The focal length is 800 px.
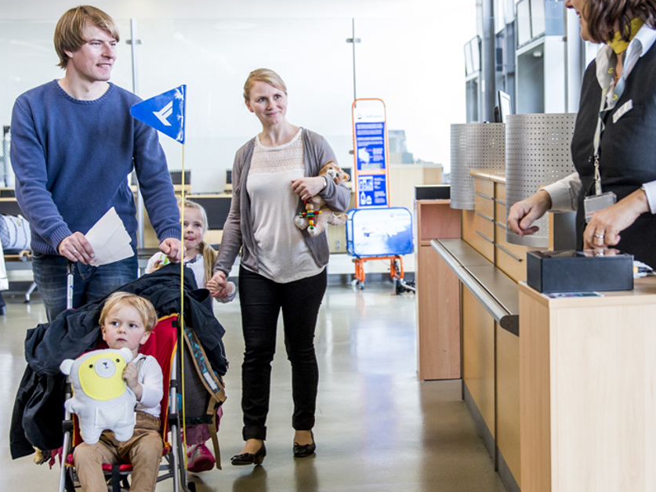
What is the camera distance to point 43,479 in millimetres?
3081

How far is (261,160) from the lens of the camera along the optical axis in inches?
121

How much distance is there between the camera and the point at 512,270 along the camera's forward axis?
3.04m

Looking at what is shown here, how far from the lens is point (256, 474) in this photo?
3066mm

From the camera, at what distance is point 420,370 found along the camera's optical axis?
4.36 metres

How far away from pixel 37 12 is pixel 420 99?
6.79m

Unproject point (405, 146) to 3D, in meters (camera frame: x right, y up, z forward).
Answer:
(0.91, 1.18, 9.40)

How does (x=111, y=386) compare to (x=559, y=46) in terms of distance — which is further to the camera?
(x=559, y=46)

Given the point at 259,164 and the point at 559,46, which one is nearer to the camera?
the point at 259,164

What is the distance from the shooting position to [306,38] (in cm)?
901

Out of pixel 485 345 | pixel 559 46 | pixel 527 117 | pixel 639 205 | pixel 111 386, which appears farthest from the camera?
pixel 559 46

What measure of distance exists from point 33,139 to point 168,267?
604 mm

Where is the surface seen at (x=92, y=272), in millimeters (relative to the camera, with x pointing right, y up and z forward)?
(-744, -83, 2492)

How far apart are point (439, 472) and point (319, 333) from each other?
8.85ft

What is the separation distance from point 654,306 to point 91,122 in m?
1.69

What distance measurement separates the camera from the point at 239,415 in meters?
3.82

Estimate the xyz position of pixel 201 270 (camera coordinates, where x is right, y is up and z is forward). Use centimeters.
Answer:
(-51, -10, 318)

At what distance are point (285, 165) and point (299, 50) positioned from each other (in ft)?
20.7

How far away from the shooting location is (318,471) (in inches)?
121

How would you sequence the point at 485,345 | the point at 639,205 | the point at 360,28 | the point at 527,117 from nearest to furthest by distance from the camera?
the point at 639,205 < the point at 527,117 < the point at 485,345 < the point at 360,28

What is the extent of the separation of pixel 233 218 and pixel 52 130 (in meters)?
0.98

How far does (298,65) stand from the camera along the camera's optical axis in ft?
29.6
